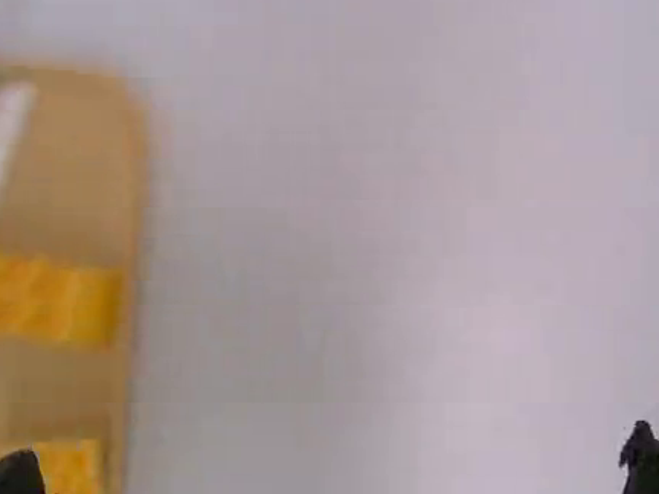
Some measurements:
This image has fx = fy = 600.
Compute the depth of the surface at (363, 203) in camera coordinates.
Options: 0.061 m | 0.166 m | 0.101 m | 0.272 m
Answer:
0.272 m
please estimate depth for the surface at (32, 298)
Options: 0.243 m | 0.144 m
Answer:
0.243 m
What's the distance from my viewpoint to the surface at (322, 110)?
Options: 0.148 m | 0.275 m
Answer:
0.275 m
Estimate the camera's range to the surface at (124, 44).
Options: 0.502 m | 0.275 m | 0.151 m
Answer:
0.275 m
